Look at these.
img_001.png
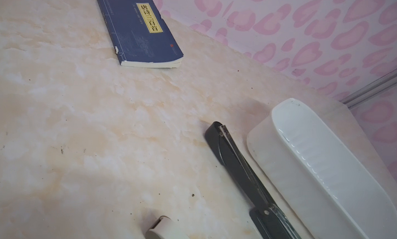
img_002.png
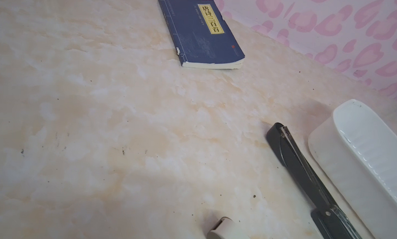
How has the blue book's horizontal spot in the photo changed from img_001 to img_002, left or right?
right
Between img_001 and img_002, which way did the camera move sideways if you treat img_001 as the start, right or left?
left
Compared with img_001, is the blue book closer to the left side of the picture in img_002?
no
